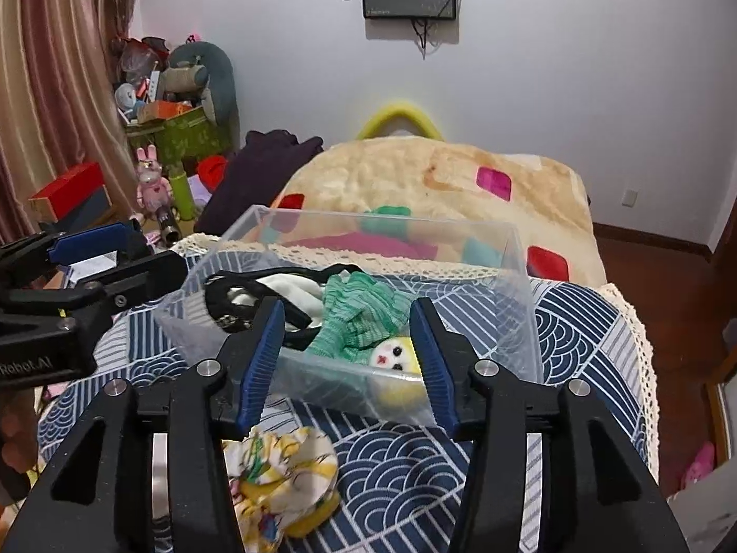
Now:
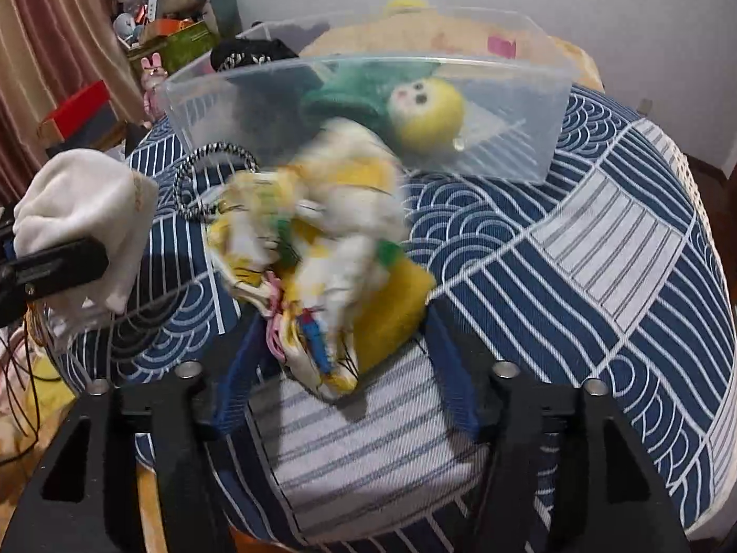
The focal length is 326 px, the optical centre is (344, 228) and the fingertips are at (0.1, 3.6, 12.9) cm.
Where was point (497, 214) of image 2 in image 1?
[449, 466]
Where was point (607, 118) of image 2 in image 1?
[574, 346]
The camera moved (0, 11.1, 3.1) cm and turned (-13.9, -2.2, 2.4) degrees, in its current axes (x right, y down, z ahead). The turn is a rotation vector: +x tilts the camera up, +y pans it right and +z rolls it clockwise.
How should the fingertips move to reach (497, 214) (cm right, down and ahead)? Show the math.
In image 1: (449, 466)
Lens distortion: too large to triangulate
Estimated depth ≈ 15.2 cm
Right of the camera ≈ 7.8 cm
Down from the camera ≈ -0.7 cm
From the fingertips = (right, down, depth) - fingertips = (7.8, -0.7, 15.2) - (0.1, 3.6, 12.9) = (7.7, -4.3, 2.3) cm
Would closing now pinch that exact spot? no
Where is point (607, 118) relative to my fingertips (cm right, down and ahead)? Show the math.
In image 1: (574, 346)
Lens distortion: too large to triangulate
Estimated depth ≈ 16.6 cm
Right of the camera ≈ 18.9 cm
Down from the camera ≈ -7.9 cm
From the fingertips = (right, down, depth) - fingertips = (18.9, -7.9, 16.6) - (0.1, 3.6, 12.9) = (18.8, -11.5, 3.7) cm
Would closing now pinch that exact spot? no
